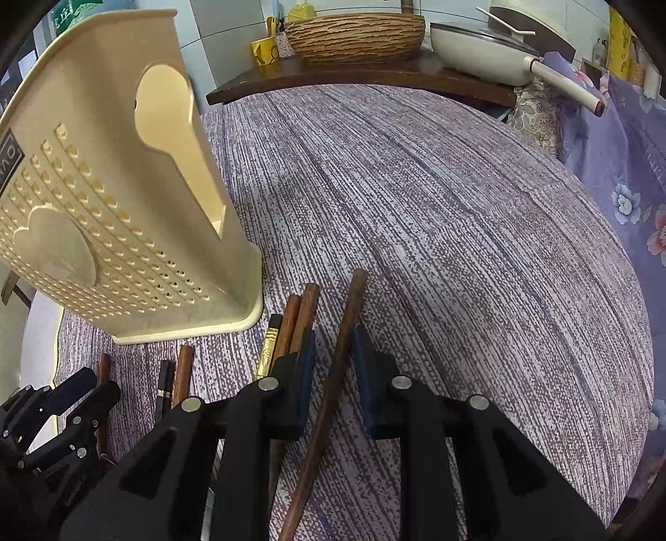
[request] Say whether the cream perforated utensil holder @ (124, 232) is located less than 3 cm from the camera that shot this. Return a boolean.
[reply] false
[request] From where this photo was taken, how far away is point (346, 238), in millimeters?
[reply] 165 mm.
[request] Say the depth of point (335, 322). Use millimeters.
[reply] That's 134 mm.
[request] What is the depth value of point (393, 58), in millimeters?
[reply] Point (393, 58) sits about 450 mm away.
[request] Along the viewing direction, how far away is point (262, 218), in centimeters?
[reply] 18.4 cm or so.
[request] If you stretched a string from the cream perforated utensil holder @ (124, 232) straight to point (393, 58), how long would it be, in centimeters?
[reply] About 66.9 cm, straight-line.
